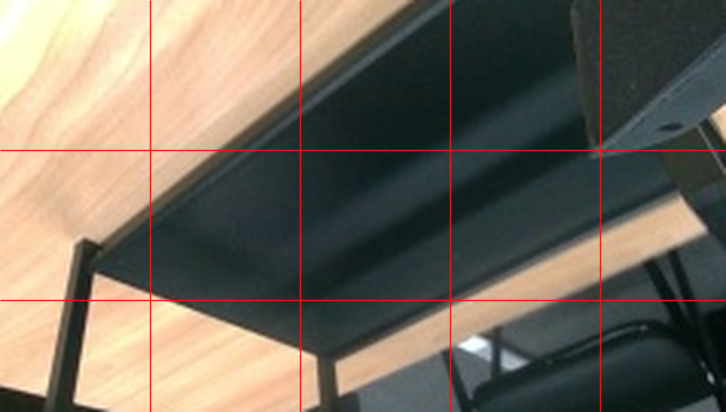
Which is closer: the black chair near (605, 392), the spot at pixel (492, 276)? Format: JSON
{"result": "spot at pixel (492, 276)"}
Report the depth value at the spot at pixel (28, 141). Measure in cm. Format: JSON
{"result_cm": 25.7}
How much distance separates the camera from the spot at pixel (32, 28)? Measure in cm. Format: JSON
{"result_cm": 21.5}
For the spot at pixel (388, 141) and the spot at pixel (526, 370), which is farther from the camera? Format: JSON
{"result": "spot at pixel (526, 370)"}
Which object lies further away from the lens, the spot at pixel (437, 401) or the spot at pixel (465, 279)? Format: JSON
{"result": "spot at pixel (437, 401)"}
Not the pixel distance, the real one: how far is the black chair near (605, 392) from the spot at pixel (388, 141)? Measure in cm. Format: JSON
{"result_cm": 102.3}
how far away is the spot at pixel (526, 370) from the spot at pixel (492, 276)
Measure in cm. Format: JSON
{"result_cm": 82.5}
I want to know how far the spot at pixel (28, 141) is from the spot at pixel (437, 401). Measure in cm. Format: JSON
{"result_cm": 218.3}
